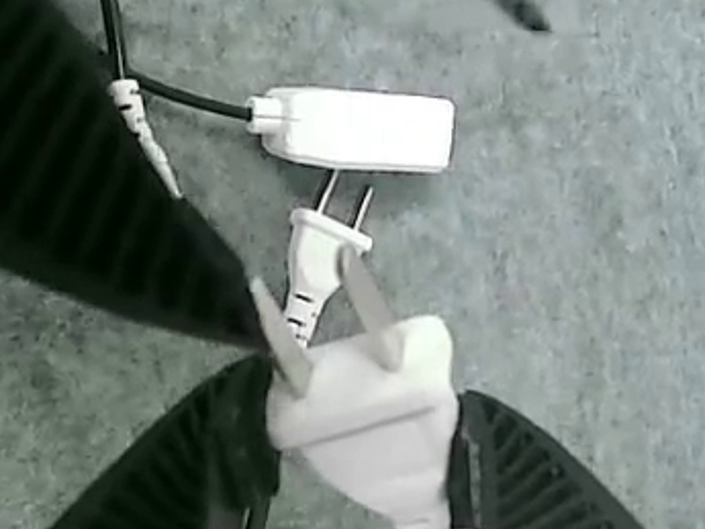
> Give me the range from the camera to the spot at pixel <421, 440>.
11.5 centimeters
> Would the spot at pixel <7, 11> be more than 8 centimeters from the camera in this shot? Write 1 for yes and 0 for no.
0
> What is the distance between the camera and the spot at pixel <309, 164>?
27.2 centimeters
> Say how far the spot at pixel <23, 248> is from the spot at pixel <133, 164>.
1.1 centimeters
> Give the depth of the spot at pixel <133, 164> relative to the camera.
7.8 centimeters
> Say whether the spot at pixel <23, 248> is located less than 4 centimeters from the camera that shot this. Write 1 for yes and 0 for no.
0
